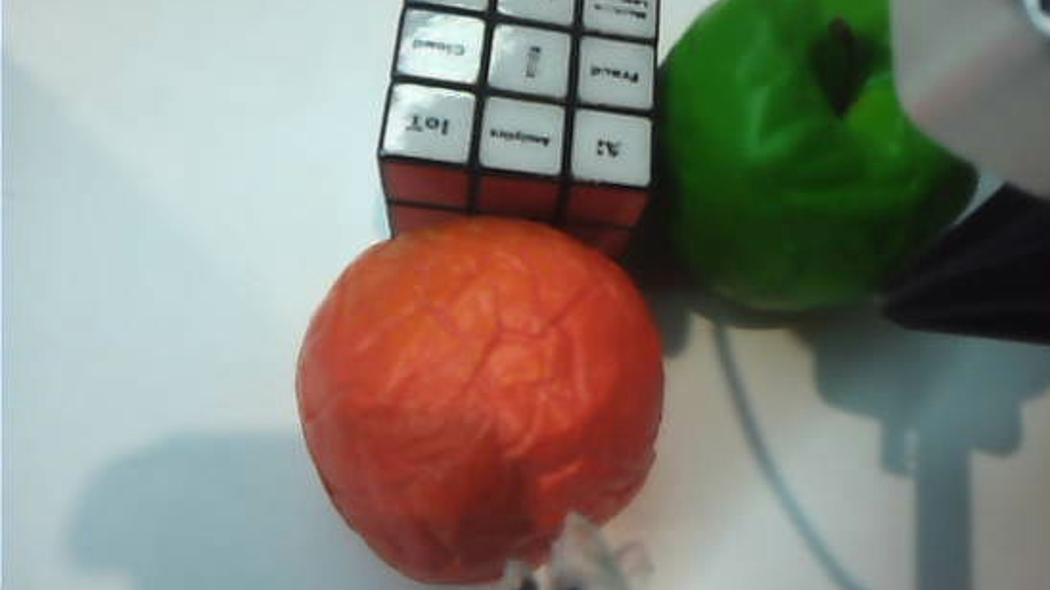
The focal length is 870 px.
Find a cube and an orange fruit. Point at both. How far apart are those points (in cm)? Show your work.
Cube: at (522, 92), depth ≈ 18.3 cm
Orange fruit: at (483, 366), depth ≈ 14.7 cm
Offset across the image ≈ 5.4 cm
Depth offset = 18.3 - 14.7 = 3.6 cm
Distance = sqrt(offset across the image^2 + depth offset^2) = sqrt(5.4^2 + 3.6^2) = 6.5 cm
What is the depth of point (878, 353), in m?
0.241
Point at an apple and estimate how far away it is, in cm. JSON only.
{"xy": [807, 184], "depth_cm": 18.1}
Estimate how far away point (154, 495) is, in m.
0.194
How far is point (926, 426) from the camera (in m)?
0.236
